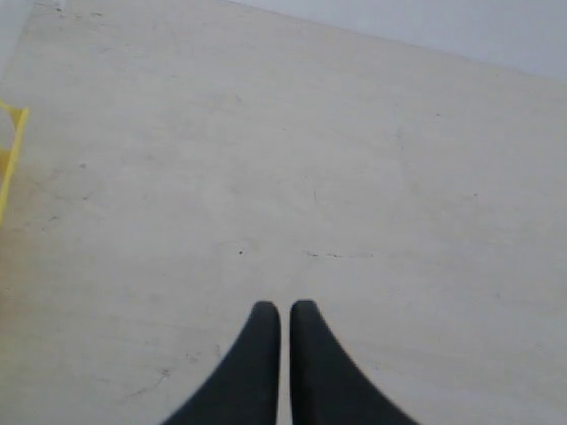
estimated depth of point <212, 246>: 336 millimeters
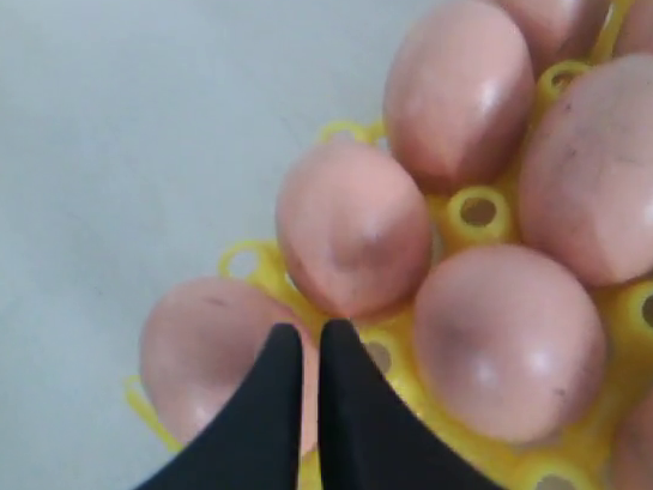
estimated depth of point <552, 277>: 130 millimeters
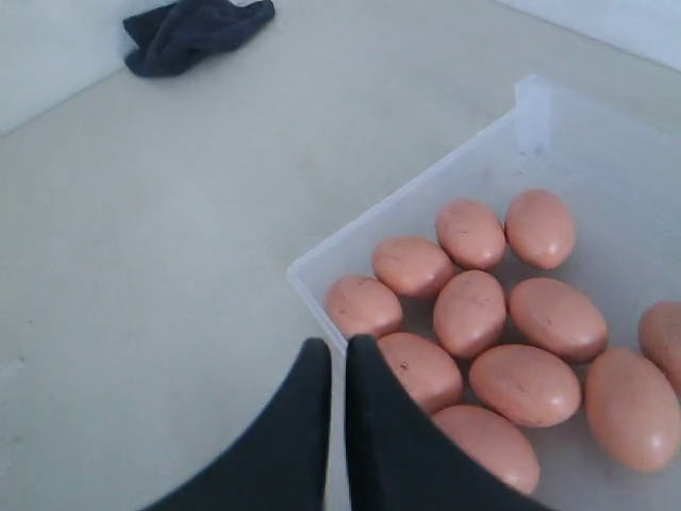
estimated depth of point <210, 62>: 697 millimeters
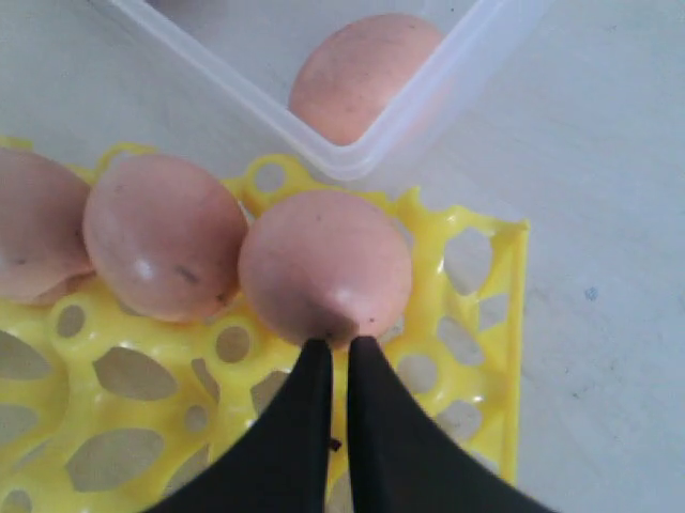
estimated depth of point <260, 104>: 157 millimeters
